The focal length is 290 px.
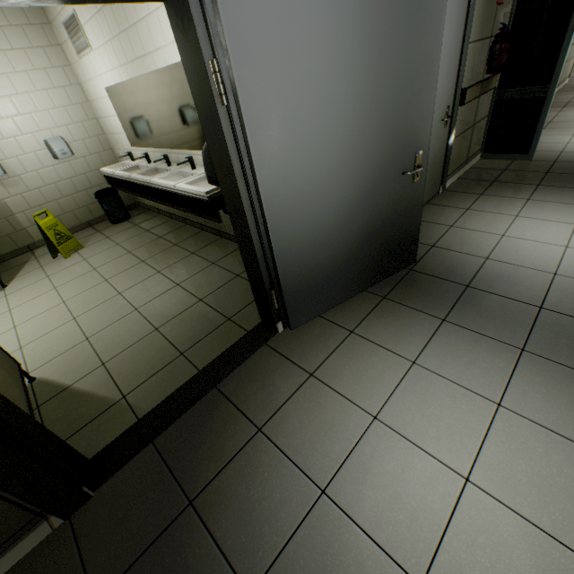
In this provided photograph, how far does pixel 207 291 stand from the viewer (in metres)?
3.07

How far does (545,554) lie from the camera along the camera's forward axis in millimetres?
1169

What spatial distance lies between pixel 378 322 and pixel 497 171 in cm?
371

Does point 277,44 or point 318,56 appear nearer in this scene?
point 277,44

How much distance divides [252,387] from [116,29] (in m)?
4.11

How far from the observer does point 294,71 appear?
1467 millimetres

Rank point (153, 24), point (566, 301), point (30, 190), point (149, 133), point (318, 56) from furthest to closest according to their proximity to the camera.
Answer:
point (30, 190)
point (149, 133)
point (153, 24)
point (566, 301)
point (318, 56)

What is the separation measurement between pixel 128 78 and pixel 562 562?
5375 mm

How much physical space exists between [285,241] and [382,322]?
1.05m

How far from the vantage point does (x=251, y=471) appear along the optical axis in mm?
1602

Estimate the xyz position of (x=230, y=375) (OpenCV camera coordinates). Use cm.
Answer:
(-43, 66, 215)

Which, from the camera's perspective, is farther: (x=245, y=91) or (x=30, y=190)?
(x=30, y=190)

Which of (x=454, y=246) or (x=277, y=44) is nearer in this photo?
(x=277, y=44)

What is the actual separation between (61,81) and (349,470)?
652 centimetres

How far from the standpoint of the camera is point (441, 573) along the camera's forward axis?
1.18 meters

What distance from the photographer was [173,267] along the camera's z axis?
3621 mm

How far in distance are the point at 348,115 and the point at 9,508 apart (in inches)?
107

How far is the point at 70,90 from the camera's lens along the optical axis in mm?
4664

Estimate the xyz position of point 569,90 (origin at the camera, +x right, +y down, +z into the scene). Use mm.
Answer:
(7706, -5362, 7816)

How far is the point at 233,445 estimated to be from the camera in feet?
5.68

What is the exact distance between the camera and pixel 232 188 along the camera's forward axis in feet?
5.67

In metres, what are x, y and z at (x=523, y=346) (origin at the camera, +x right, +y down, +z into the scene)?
(1.59, 0.40, 1.93)

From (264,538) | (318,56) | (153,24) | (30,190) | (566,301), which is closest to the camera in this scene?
(264,538)
